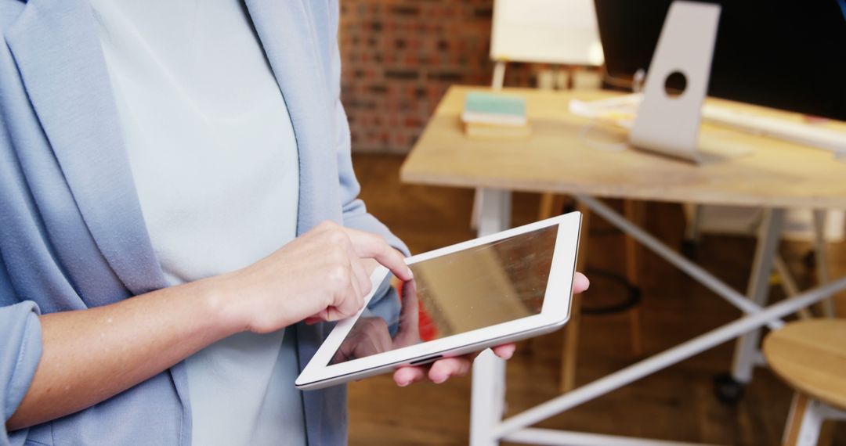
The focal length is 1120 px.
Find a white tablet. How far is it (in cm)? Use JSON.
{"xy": [457, 303], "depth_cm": 84.3}
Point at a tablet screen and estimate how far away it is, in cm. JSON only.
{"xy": [457, 296], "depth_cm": 85.5}
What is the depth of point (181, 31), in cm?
80.2
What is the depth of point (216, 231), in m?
0.804
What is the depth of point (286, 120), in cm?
84.7
